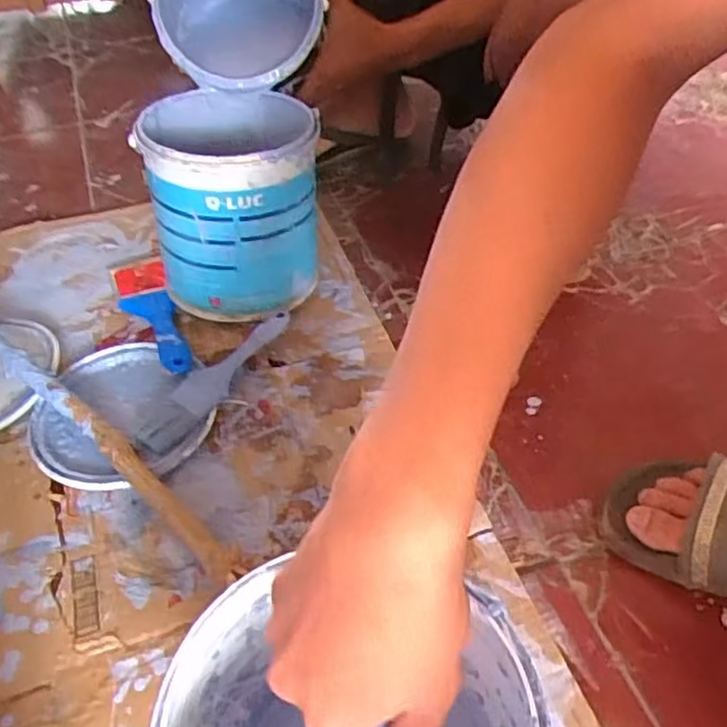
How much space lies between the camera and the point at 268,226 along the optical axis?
68.8 centimetres

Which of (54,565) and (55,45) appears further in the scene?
(55,45)

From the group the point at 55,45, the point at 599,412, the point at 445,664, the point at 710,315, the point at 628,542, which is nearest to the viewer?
the point at 445,664

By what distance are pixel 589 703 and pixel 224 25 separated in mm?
849

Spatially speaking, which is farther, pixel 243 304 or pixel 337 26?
pixel 337 26

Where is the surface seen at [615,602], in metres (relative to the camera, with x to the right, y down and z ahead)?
(0.199, 0.189, 0.545)

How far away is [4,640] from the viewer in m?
0.536

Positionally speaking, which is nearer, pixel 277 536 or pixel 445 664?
pixel 445 664

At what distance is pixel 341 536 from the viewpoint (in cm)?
25.0

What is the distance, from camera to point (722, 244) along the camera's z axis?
855mm

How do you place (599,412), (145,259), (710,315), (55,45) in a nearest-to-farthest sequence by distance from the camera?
(599,412), (710,315), (145,259), (55,45)

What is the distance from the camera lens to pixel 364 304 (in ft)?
2.614

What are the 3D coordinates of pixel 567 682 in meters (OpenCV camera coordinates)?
(0.147, 0.231, 0.498)

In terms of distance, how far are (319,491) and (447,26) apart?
53.5cm

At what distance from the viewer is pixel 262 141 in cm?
81.6

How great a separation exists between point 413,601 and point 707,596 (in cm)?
40.4

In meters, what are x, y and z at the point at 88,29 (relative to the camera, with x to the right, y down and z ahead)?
(-0.574, -0.695, 1.437)

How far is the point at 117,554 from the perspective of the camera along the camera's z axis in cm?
58.2

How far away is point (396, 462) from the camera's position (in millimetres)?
248

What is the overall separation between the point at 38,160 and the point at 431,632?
3.504 ft

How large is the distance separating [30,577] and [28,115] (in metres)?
0.977

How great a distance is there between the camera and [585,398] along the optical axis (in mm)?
683

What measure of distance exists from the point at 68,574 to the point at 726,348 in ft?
2.222
